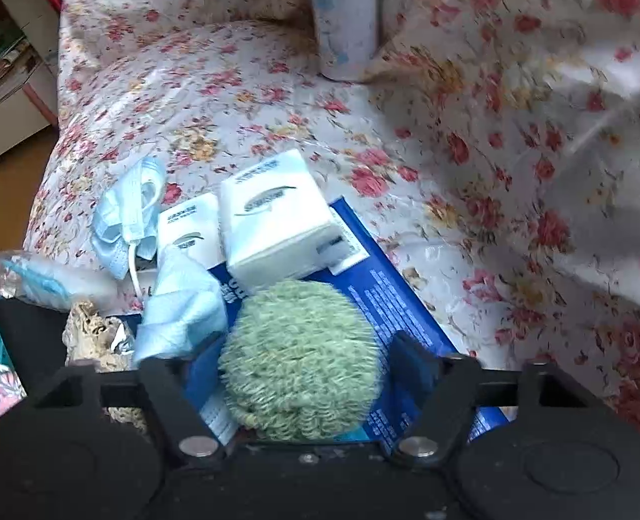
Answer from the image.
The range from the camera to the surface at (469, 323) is 0.219 m.
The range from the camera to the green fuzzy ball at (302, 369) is 0.113 m.
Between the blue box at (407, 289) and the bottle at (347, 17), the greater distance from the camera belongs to the bottle.
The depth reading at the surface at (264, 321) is 0.126 m.
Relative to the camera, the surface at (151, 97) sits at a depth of 0.433 m.
